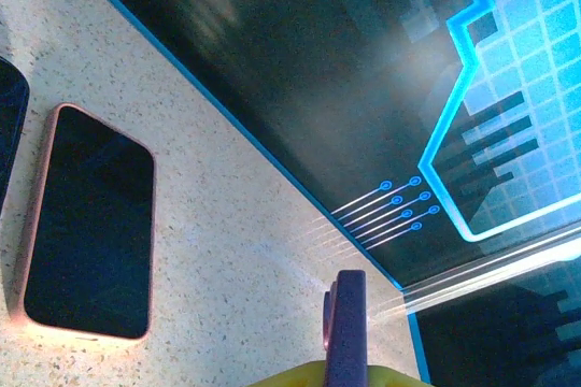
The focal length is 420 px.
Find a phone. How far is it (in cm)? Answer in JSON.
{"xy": [85, 257], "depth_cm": 23.3}
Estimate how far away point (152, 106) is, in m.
0.356
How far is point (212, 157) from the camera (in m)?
0.407
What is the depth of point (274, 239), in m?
0.447
